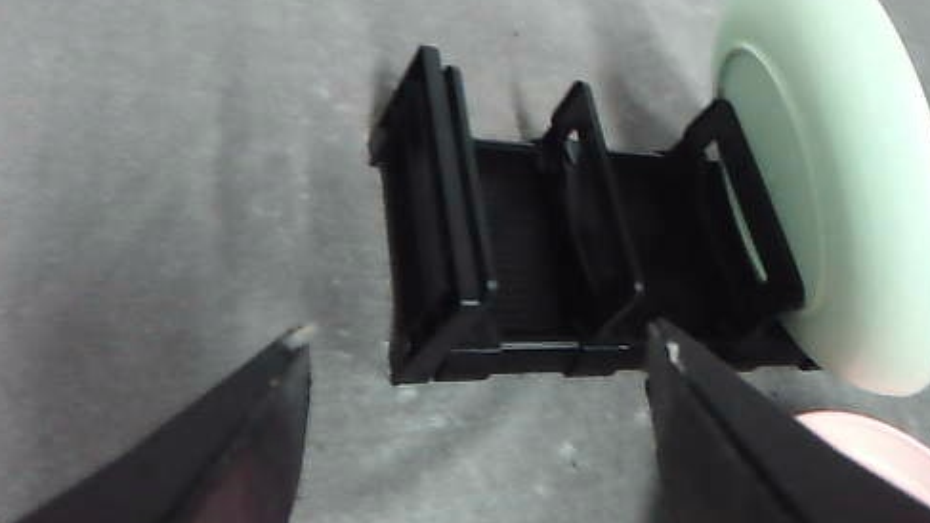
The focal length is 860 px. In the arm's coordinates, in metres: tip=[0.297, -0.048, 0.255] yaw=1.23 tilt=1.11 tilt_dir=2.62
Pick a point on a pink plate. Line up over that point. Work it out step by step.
Pink plate: pixel (898, 457)
Going straight down, the gripper lands: below the image
Gap right in the image ~ 0.283 m
Gap up in the image ~ 0.099 m
Image right, in the arm's axes = (cos(yaw), sin(yaw)) = (cos(1.23), sin(1.23)) = (0.334, 0.942)
Image up, in the arm's axes = (-sin(yaw), cos(yaw)) = (-0.942, 0.334)
Move = gap right * image right + gap up * image up = 0.283 * (0.334, 0.942) + 0.099 * (-0.942, 0.334) = (0.001, 0.300) m
New position = tip + move = (0.297, -0.048) + (0.001, 0.300) = (0.298, 0.252) m
Distance to move = sqrt(0.001**2 + 0.300**2) = 0.300 m
Lined up before moving (within 0.02 m)? 0.300 >= 0.02, so no
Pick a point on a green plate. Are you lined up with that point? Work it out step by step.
Green plate: pixel (839, 163)
Going straight down, the gripper lands: below the image
Gap right in the image ~ 0.159 m
Gap up in the image ~ 0.137 m
Image right, in the arm's axes = (cos(yaw), sin(yaw)) = (cos(1.23), sin(1.23)) = (0.334, 0.942)
Image up, in the arm's axes = (-sin(yaw), cos(yaw)) = (-0.942, 0.334)
Move = gap right * image right + gap up * image up = 0.159 * (0.334, 0.942) + 0.137 * (-0.942, 0.334) = (-0.076, 0.196) m
New position = tip + move = (0.297, -0.048) + (-0.076, 0.196) = (0.221, 0.148) m
Distance to move = sqrt((-0.076)**2 + 0.196**2) = 0.210 m
Lined up (within 0.02 m)? 0.210 >= 0.02, so no
